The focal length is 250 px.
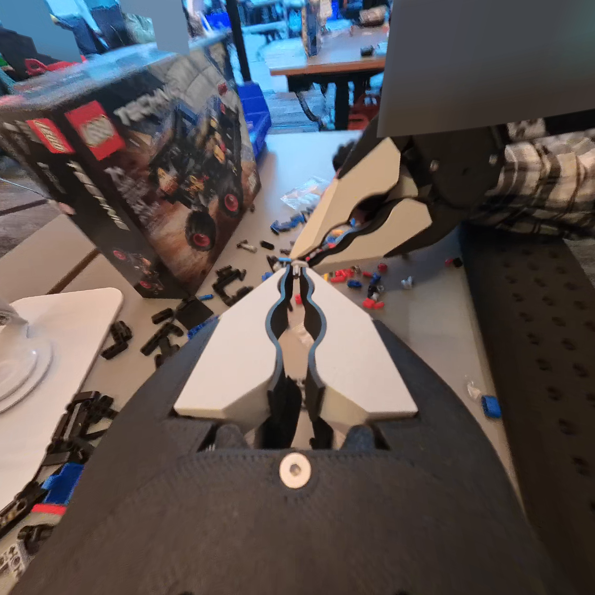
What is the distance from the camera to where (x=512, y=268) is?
247 millimetres

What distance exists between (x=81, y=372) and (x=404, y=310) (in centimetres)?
33.3

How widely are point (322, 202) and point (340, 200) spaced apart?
0.038 feet

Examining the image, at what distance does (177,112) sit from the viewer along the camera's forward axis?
246 millimetres

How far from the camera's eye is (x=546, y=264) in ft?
0.808

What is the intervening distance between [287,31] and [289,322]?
6.023m

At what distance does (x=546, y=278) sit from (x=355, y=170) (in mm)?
223

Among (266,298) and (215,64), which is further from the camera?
(215,64)

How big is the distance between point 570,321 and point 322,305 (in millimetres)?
241

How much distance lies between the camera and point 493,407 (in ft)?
0.612

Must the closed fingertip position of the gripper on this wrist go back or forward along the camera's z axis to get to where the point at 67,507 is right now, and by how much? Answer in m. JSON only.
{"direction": "back", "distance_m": 0.104}

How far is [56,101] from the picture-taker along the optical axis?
0.157m

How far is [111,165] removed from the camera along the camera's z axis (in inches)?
7.56

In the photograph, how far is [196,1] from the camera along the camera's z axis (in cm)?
236.8

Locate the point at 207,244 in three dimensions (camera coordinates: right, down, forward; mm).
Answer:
(-113, -67, 313)

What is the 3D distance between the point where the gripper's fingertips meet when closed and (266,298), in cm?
5.0

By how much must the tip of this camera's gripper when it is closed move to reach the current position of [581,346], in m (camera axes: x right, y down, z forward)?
(0.221, 0.054, 0.042)

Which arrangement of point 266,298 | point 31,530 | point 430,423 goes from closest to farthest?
point 430,423, point 266,298, point 31,530

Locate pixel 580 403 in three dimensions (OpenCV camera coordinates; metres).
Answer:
(0.193, 0.073, 0.171)

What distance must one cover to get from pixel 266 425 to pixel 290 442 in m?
0.023

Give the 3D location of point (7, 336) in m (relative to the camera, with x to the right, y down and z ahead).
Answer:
(-0.333, 0.044, 0.287)

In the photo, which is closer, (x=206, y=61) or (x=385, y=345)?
(x=385, y=345)

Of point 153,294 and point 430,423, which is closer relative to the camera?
point 430,423

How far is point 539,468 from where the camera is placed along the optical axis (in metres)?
0.155

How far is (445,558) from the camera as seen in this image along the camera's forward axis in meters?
0.039

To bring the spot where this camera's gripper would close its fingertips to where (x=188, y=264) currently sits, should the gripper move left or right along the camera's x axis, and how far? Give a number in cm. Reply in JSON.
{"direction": "left", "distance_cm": 12.5}

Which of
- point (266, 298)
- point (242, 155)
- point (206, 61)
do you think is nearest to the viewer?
point (266, 298)
